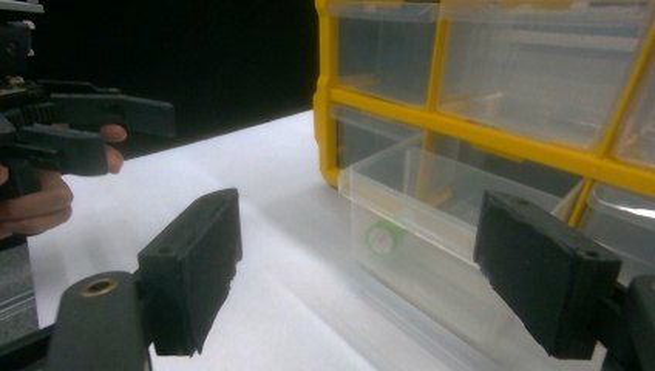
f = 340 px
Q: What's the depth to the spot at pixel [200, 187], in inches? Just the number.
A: 16.3
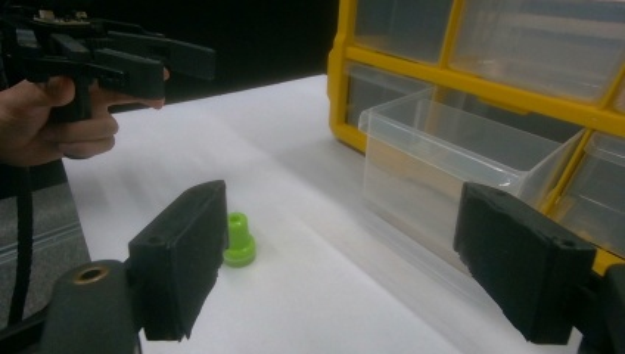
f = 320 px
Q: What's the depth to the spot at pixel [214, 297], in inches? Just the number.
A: 8.7
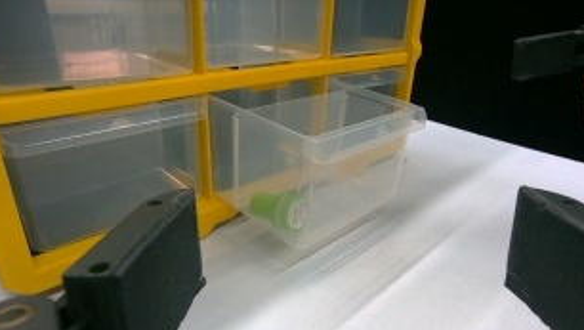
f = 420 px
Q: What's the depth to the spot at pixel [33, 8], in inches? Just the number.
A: 8.6
